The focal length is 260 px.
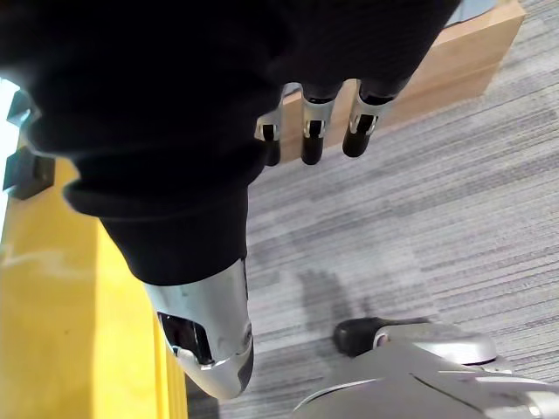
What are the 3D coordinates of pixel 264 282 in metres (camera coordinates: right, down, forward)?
(-0.019, 0.144, 0.617)

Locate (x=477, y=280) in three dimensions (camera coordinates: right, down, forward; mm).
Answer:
(379, 111, 489)

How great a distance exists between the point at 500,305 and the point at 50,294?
85.0 cm

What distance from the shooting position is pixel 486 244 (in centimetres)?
50.1

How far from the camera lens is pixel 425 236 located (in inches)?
21.20

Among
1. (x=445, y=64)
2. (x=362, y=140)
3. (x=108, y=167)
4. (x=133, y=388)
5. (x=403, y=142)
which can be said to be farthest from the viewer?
(x=403, y=142)

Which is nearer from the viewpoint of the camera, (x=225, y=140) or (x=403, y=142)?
(x=225, y=140)

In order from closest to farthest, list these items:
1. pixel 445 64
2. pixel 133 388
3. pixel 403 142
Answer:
pixel 133 388, pixel 445 64, pixel 403 142

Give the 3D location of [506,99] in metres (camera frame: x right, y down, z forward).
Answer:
(0.507, -0.263, 0.568)

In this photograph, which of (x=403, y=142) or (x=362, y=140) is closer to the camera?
(x=362, y=140)

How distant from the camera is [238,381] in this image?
0.103 meters

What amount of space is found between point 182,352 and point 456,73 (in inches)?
26.49

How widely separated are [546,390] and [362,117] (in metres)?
0.171

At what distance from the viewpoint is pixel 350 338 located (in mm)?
525

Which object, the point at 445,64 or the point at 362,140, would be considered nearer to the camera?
the point at 362,140

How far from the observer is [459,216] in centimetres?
53.1

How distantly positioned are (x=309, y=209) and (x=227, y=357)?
0.562m

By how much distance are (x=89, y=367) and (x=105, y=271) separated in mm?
163

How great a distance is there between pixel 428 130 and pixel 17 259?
97.8 centimetres

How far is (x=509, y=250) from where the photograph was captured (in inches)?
19.18

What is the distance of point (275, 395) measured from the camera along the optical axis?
537 mm

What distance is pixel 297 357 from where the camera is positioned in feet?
1.792

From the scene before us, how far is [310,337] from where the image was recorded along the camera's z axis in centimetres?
55.0
